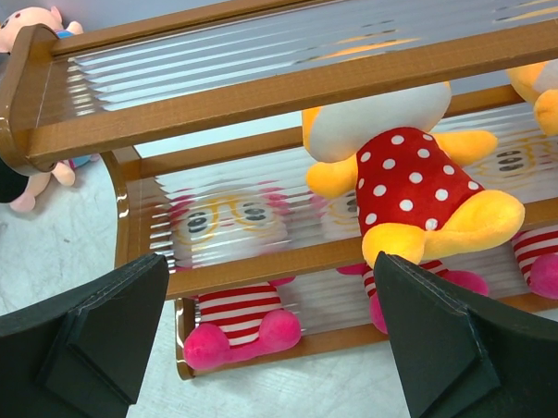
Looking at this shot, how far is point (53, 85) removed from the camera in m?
0.212

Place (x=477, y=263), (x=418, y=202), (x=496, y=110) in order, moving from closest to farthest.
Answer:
(x=418, y=202)
(x=496, y=110)
(x=477, y=263)

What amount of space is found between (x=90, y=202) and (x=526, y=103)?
54.8 centimetres

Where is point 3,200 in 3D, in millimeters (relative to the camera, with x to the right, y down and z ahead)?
(-384, -12, 494)

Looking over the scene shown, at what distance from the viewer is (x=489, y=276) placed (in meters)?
0.401

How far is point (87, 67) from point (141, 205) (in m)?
0.127

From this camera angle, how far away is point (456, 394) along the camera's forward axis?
8.5 cm

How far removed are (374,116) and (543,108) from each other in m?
0.129

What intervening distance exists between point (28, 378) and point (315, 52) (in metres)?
0.198

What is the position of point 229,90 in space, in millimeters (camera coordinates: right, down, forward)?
(-27, -64, 194)

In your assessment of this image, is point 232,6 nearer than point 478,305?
No

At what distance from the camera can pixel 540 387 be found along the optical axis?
59mm

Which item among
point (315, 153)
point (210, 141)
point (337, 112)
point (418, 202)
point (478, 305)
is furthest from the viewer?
point (210, 141)

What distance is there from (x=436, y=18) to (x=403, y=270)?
175mm

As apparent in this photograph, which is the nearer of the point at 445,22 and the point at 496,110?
the point at 445,22

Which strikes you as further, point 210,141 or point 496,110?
point 210,141

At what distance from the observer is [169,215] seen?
351mm

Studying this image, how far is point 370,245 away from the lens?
0.231 meters

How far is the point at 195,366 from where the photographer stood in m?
0.321

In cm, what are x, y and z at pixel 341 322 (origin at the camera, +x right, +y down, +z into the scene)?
(6.7, 12.4, 39.8)

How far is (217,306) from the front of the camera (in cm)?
34.3

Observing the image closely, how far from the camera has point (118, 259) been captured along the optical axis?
0.283 m

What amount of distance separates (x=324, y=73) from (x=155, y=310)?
14.1 cm
